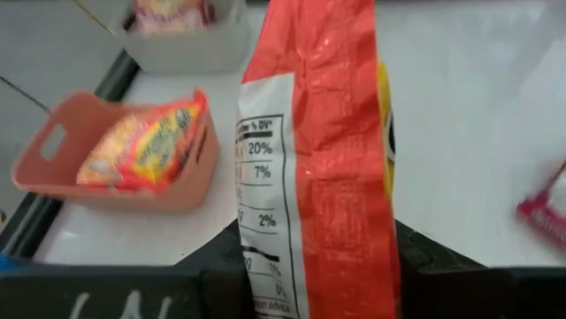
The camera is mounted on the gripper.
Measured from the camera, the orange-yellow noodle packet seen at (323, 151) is 58 mm away.
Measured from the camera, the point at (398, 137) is 357 mm away.
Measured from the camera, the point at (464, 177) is 318 mm away.
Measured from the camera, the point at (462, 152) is 334 mm away.
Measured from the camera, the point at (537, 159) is 317 mm away.
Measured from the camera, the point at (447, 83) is 391 mm away.
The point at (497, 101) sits 365 mm from the camera.
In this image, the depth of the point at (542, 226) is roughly 274 mm.
